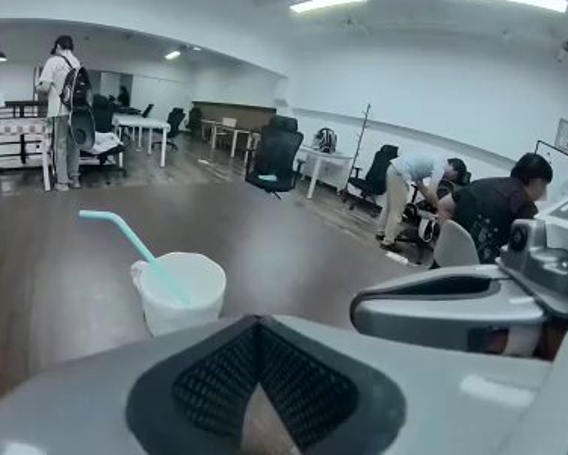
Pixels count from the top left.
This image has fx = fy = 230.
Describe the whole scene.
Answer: This is a wide view of an office-like room with pale walls, several tables and dark office chairs. A few people are around the room, and a brown surface in front holds a white container with a straw in it. Parts of a grey device fill the bottom of the picture.
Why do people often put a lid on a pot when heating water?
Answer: To keep heat in so it boils faster.
How far back from the lens is the spot at x=417, y=14?
Answer: 2.3 meters
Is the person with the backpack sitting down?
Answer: No, they're standing.
Which one is less deep in the scene, the spot at x=218, y=30 or the spot at x=85, y=233?
Answer: the spot at x=85, y=233
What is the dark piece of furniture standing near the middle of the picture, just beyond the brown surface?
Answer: It is a black office chair.
The cup at x=185, y=295 or the spot at x=296, y=91: which one is nearer the camera?
Answer: the cup at x=185, y=295
